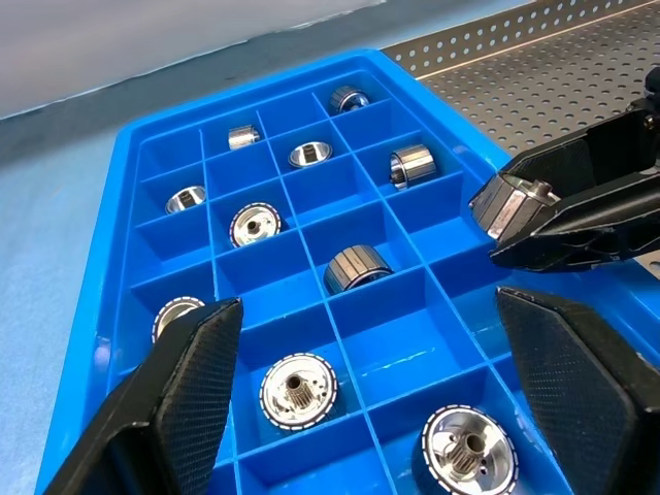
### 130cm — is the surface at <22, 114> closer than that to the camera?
Yes

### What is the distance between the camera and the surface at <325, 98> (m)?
0.344m or so.

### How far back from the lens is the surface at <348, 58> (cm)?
Estimated at 33.8cm.

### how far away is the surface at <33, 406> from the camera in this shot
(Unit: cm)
The surface at <33, 406> sits about 23.3cm away.

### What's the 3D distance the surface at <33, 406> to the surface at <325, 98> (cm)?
roughly 30.1cm

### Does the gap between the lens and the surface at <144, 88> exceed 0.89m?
No

